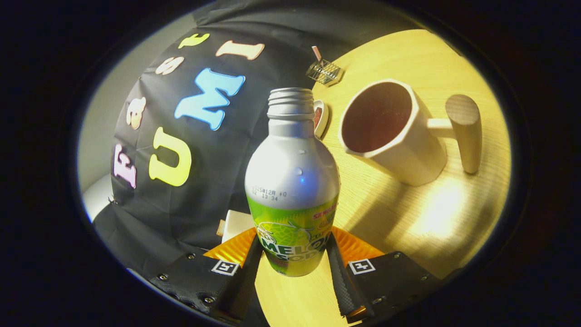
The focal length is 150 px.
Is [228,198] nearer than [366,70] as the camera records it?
No

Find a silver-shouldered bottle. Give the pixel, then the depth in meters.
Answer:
[292, 181], 0.074 meters

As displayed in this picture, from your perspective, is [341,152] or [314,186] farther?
[341,152]

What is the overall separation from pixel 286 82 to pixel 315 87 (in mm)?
151

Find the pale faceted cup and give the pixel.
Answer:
(392, 131)

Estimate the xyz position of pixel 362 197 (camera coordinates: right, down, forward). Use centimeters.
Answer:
(10.5, 5.0, 21.3)

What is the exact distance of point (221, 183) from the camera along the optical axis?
66.5 cm

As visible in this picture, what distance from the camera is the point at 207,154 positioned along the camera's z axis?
2.017 ft

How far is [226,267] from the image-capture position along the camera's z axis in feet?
0.21

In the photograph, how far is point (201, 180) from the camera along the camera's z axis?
0.63 metres

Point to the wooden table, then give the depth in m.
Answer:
(408, 218), 0.132 m

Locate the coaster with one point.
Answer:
[320, 118]

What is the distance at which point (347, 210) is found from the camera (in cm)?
22.9

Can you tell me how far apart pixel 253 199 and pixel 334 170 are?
51mm

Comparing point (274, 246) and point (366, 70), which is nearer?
point (274, 246)

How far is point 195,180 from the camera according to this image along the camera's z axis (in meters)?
0.62

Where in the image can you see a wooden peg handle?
(464, 131)

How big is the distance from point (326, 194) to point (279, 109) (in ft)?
0.19

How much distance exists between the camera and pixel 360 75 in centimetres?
32.2

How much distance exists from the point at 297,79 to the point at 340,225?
0.78 metres

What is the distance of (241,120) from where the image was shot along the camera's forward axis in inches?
24.66

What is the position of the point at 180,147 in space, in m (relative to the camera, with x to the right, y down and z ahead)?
(-0.564, -0.122, 0.563)
